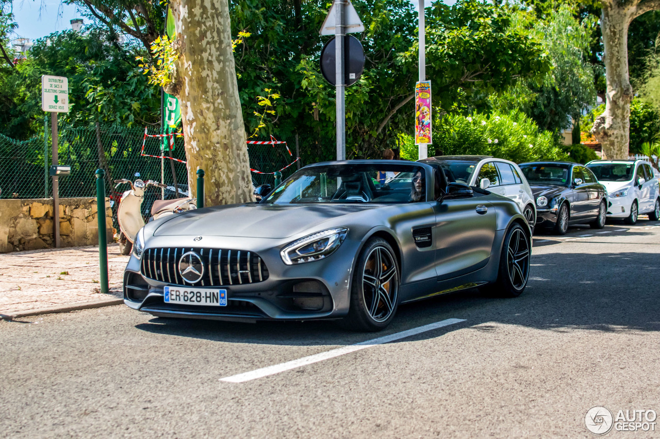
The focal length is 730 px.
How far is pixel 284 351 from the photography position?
5008mm

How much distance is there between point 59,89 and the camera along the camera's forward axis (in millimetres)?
11539

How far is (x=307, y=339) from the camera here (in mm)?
5375

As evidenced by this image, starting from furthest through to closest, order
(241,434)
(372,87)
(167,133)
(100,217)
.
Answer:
(372,87)
(167,133)
(100,217)
(241,434)

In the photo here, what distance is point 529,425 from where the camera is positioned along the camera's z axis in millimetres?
3564

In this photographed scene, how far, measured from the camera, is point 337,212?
19.0ft

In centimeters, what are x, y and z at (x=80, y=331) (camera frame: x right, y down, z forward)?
(-201, 90, 583)

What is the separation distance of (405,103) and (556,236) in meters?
5.58

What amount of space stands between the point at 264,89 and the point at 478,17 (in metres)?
6.32

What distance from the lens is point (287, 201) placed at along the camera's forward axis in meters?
6.77

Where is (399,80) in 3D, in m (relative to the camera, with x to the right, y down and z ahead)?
(1.72, -3.46, 18.03)

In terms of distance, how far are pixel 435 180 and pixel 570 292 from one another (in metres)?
2.30

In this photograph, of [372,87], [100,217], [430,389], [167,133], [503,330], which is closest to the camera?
[430,389]

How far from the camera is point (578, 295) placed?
7.77 m

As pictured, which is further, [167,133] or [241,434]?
[167,133]

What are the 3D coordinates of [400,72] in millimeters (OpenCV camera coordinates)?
(1747, -3614, 17891)

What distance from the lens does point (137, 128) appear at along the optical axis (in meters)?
13.4

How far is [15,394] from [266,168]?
38.9ft

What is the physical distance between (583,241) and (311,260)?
35.2 ft

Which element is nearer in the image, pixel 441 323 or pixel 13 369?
pixel 13 369

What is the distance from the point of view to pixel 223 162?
10.1 m

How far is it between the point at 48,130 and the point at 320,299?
860 centimetres

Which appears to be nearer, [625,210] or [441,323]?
[441,323]
